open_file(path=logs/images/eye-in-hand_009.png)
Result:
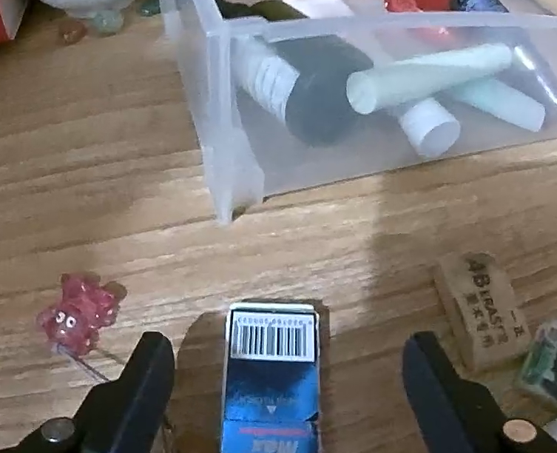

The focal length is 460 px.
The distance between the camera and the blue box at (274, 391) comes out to 12 cm.
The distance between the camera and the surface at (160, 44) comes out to 23 cm.
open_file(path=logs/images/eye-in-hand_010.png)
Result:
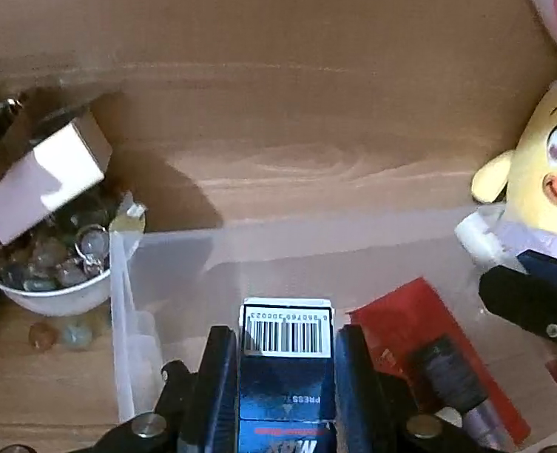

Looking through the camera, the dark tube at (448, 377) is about 22 cm away.
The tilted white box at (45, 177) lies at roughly 21 cm from the camera.
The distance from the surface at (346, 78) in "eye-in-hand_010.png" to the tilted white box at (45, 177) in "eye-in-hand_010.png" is 20 cm.
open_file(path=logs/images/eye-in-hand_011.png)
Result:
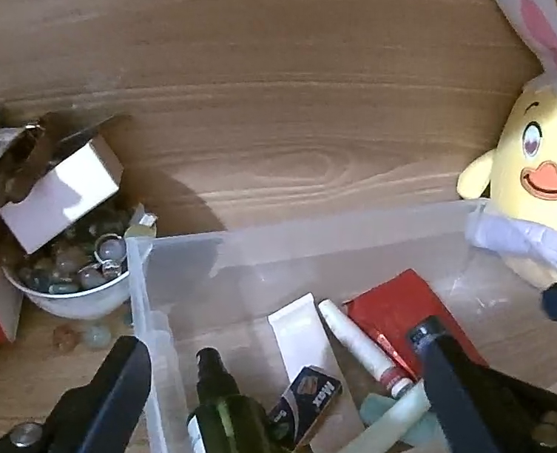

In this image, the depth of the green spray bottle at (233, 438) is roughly 19 cm.
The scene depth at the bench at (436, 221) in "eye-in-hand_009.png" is 17 cm.
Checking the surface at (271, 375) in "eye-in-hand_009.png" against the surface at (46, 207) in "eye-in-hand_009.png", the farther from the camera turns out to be the surface at (46, 207) in "eye-in-hand_009.png".
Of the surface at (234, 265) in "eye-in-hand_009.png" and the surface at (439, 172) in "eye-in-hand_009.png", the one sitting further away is the surface at (439, 172) in "eye-in-hand_009.png".
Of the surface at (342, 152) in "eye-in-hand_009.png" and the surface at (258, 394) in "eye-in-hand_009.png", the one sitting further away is the surface at (342, 152) in "eye-in-hand_009.png".
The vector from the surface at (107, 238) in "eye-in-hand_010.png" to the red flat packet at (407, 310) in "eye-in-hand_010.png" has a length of 18 cm.
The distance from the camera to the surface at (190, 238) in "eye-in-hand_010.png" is 23 cm.
